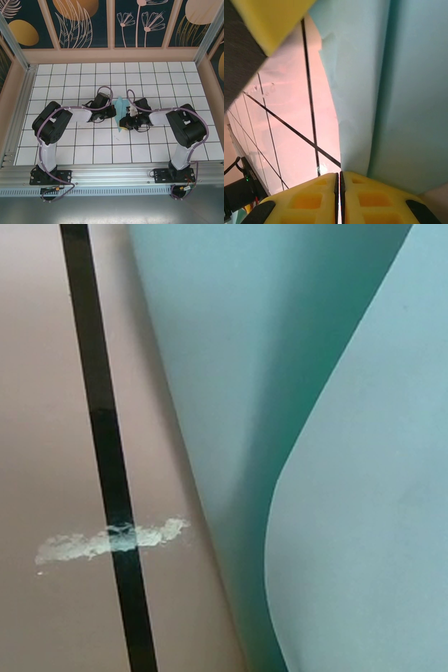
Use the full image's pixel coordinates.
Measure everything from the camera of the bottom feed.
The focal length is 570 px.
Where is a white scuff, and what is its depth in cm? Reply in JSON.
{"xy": [107, 541], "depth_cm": 8.1}
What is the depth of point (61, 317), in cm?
7.9
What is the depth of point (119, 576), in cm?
8.2
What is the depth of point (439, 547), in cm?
11.4
